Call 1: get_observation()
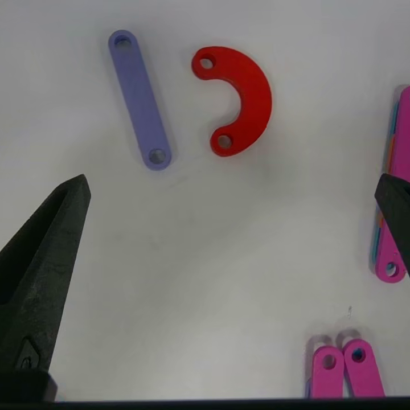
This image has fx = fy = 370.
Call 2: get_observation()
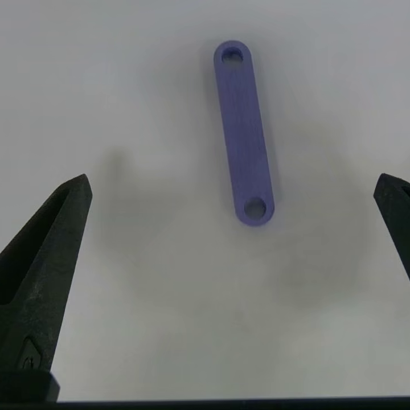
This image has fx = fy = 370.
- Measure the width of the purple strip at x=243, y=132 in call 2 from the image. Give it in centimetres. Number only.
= 1.8
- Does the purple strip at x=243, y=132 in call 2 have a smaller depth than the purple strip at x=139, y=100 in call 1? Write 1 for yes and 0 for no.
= 1
